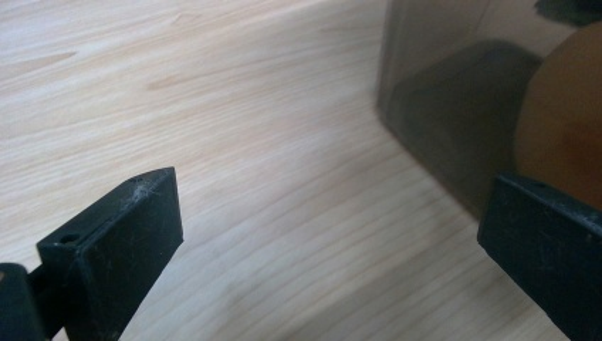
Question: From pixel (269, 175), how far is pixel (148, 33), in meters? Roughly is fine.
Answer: 0.14 meters

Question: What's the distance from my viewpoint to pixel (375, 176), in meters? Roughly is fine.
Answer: 0.15 meters

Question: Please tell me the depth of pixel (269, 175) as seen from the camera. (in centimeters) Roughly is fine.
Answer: 15 centimeters

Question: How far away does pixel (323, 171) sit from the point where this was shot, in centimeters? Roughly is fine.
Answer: 15 centimeters

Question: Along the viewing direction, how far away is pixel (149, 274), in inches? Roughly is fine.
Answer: 3 inches

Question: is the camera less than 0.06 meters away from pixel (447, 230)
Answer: Nope

